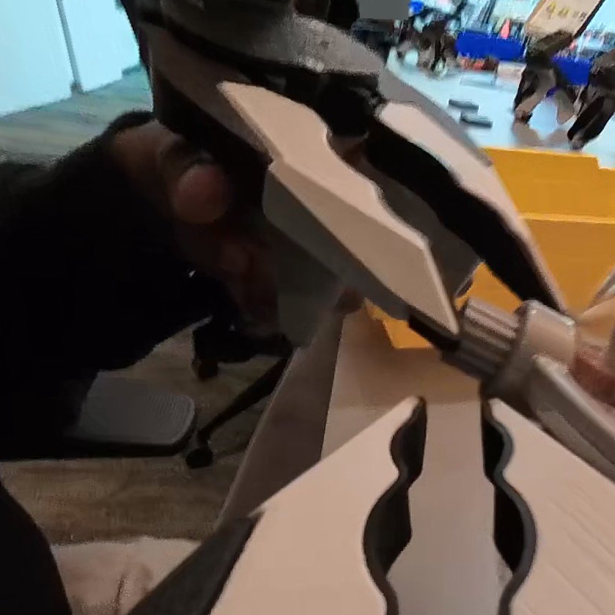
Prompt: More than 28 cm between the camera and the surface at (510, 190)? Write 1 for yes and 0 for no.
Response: 1

